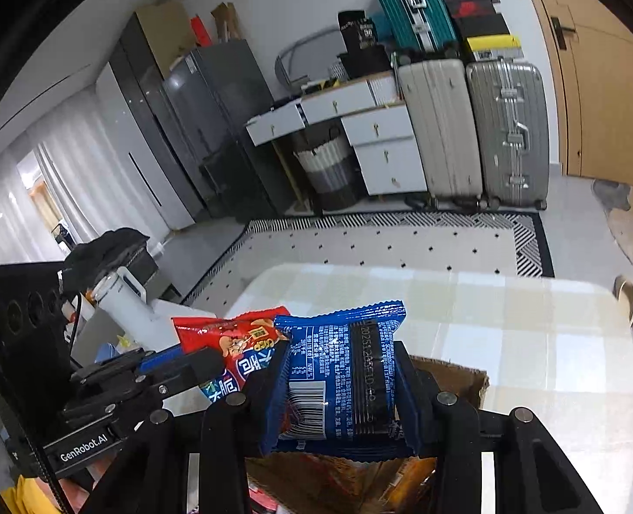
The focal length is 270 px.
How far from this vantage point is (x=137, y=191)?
301.6cm

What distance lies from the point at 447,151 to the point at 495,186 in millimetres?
329

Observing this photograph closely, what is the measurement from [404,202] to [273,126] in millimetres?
1004

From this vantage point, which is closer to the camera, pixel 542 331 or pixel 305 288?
pixel 542 331

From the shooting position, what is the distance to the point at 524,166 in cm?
100.5

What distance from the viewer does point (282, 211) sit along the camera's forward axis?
2.209 meters

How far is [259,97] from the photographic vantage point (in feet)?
6.219

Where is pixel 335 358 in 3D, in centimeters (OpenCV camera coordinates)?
(0.7, 4.1, 10.2)

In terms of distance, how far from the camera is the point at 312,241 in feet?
5.703

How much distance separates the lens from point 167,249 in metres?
3.164

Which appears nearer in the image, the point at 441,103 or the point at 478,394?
the point at 478,394

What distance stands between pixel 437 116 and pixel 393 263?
2.644 ft

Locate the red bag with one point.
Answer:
(232, 339)

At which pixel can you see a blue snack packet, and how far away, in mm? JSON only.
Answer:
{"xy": [341, 373], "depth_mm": 96}

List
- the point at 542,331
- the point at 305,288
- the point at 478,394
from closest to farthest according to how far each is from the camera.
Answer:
the point at 478,394 < the point at 542,331 < the point at 305,288

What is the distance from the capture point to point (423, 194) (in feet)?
5.014

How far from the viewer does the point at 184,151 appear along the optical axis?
2273 millimetres

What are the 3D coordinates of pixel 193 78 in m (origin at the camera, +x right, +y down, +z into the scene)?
(-0.989, -1.423, 1.592)

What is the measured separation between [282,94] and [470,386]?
2361 mm
